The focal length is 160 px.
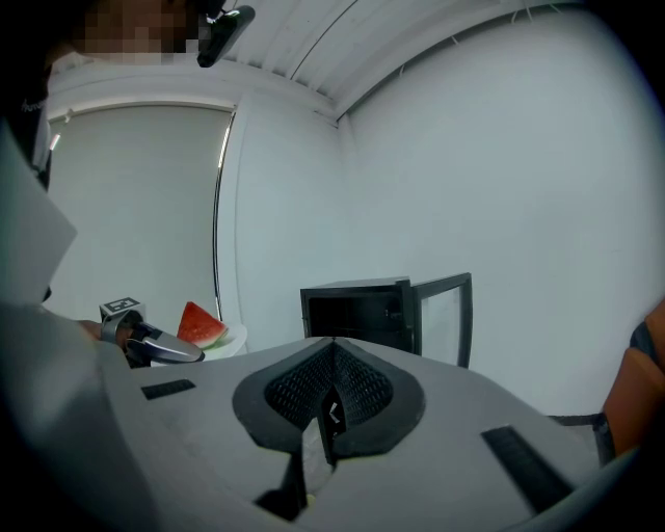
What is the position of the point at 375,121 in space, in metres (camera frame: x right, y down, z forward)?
(0.407, -1.359, 1.155)

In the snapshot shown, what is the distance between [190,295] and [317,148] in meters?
1.578

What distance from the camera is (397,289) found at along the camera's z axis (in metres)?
0.413

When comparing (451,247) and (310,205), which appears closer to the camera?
(451,247)

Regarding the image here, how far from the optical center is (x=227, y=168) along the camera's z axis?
0.802 m

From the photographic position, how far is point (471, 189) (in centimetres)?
70.0

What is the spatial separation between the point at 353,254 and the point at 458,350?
1012mm

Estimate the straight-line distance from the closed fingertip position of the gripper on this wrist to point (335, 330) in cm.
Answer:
57.6

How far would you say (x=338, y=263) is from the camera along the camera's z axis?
1230 mm

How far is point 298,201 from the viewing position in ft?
3.605

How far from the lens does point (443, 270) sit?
87.1cm

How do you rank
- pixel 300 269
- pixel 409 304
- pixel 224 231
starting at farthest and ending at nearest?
pixel 300 269, pixel 224 231, pixel 409 304

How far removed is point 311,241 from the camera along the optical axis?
111.5cm

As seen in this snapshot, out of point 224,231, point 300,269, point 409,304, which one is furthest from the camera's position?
point 300,269

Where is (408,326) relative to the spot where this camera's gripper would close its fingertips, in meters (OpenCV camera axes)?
(0.214, 0.118, 0.278)

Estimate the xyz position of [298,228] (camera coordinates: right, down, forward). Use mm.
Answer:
(-239, -251, 1070)

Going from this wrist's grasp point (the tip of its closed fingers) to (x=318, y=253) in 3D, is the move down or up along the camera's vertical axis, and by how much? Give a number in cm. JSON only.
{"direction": "up", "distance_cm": 13.2}

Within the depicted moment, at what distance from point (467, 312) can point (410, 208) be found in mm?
772

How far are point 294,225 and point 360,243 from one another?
0.569 m

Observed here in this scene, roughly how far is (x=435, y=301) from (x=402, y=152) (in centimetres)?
116.6

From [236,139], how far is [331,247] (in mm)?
1095

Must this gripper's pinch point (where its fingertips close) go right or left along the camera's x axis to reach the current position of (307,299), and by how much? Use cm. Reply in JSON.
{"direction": "left", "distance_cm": 9.0}

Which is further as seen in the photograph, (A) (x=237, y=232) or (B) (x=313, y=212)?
(B) (x=313, y=212)

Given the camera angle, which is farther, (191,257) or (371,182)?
(371,182)

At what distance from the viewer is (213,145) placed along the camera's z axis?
890 mm

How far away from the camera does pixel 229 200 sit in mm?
804

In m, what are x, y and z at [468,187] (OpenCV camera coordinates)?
(0.814, -0.460, 0.712)
